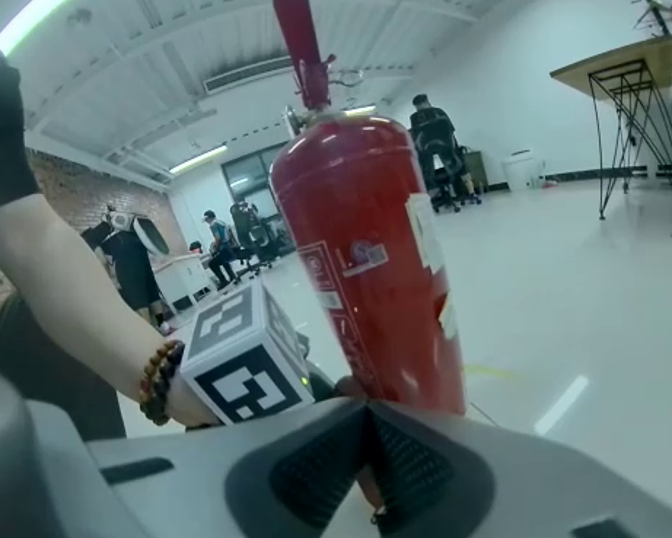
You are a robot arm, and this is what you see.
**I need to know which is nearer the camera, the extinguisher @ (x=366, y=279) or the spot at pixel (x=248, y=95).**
the extinguisher @ (x=366, y=279)

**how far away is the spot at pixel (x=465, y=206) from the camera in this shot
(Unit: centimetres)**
245.4 cm

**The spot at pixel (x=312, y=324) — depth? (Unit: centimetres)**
82.7 cm

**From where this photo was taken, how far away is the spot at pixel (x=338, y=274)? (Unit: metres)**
0.155 m

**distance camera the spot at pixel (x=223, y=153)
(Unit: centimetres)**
457.5 cm

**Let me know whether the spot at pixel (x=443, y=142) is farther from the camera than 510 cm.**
no

